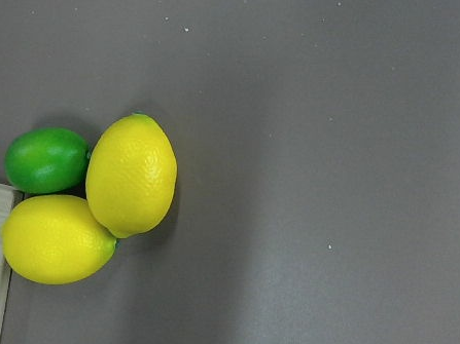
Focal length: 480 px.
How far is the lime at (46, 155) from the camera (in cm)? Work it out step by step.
Physical size ≈ 5.1 cm
Edge pixels: (46, 127), (46, 193)
Apparent size = 193 - 127 = 66 px
Distance = focal length · physical size / apparent size = 480 · 5.1 / 66 = 37.1 cm
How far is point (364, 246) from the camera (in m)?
0.349
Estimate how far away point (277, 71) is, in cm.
36.9
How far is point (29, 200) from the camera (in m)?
0.373
